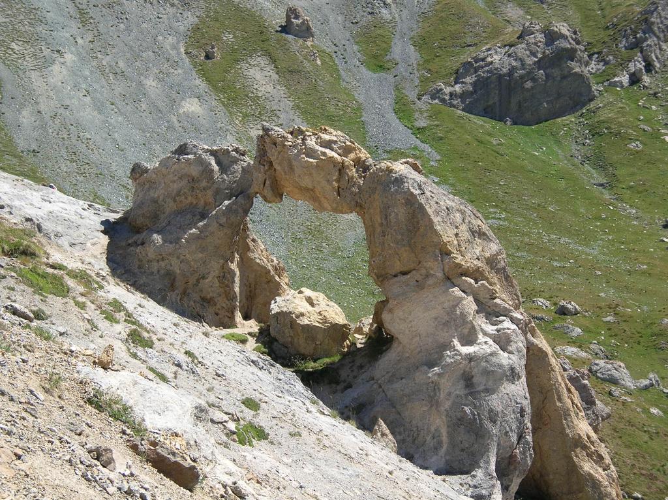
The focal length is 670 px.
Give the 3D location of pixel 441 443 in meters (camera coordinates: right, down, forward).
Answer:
(4.16, 7.46, 25.94)

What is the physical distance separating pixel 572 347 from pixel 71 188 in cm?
5042

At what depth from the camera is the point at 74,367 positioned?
48.4 ft

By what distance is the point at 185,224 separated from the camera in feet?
114

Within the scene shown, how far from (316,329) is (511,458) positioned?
11.0 meters

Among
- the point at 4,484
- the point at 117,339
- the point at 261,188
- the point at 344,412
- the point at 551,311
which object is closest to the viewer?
the point at 4,484

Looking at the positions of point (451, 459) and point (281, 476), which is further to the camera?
point (451, 459)

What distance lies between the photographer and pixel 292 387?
25688 mm

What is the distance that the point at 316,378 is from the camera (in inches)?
1216

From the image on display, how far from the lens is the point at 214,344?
2620 cm

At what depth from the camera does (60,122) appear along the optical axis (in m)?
79.9

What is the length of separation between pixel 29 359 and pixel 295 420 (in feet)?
32.1

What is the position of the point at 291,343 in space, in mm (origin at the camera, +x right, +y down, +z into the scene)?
(-2073, 4580, 33125)

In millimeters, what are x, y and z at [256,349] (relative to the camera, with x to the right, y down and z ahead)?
(-3740, 4813, 32531)

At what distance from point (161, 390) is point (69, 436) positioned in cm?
406

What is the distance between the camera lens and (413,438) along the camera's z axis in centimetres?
2638

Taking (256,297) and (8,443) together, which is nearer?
(8,443)

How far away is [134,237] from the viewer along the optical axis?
34.7m

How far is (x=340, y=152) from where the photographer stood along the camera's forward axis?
110ft

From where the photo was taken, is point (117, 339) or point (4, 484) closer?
point (4, 484)

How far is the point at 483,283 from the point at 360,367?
270 inches

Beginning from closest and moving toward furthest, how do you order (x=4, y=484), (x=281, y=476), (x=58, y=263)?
(x=4, y=484), (x=281, y=476), (x=58, y=263)

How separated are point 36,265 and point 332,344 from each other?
15.8m
